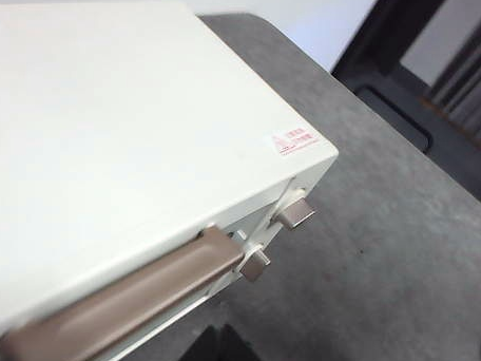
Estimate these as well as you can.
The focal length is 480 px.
Query: Please report the left/right offset of the beige handle seen at x=122, y=307 from the gripper.
a) left: 4.6 centimetres
b) right: 4.6 centimetres
Result: a)
Query: Is the beige handle seen at x=122, y=307 still farther away than 5.7 centimetres along the line the tool tip is pointing?
a) No
b) Yes
Result: b)
